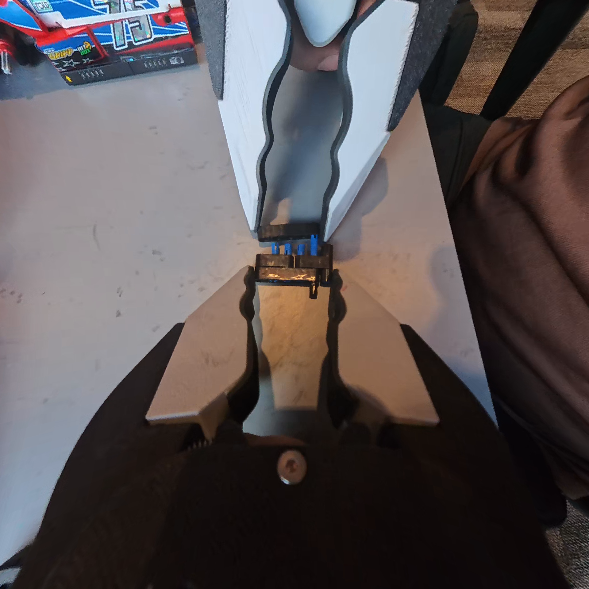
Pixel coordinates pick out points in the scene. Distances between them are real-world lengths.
Q1. I'd like to know the distance between the spot at (117,397) and the spot at (555,439).
A1. Roughly 30.2 centimeters

Q2. I'd like to know the distance between the spot at (559,284) and the spot at (186,424).
A2. Roughly 21.8 centimeters

Q3. I'd like to know the distance between the spot at (380,421) and the spot at (320,425).
A3. Roughly 8.2 centimeters

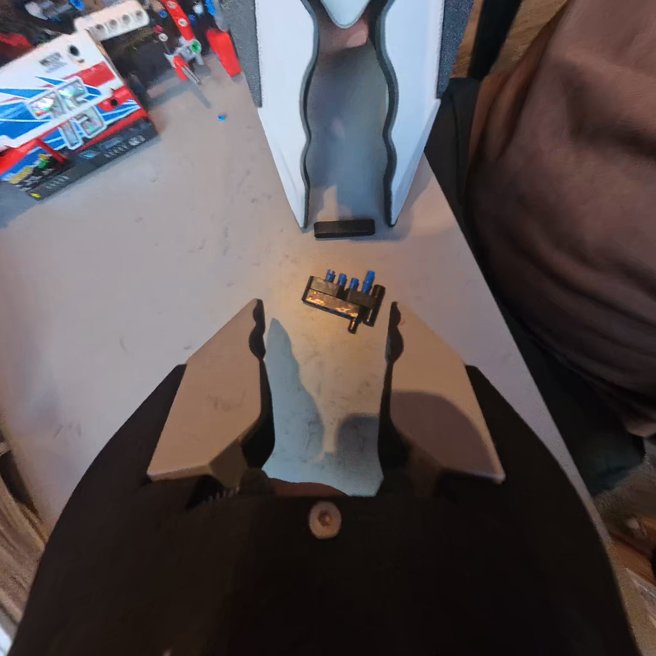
Q4. I'd like to know the distance between the spot at (289,405) and the spot at (413,353).
A4. Roughly 9.8 centimeters

Q5. I'd like to know the distance between the spot at (180,173) and the spot at (29,71).
A5. Roughly 8.2 centimeters

Q6. I'd like to know the distance between the spot at (428,152) and the spot at (370,164).
A6. Roughly 13.5 centimeters

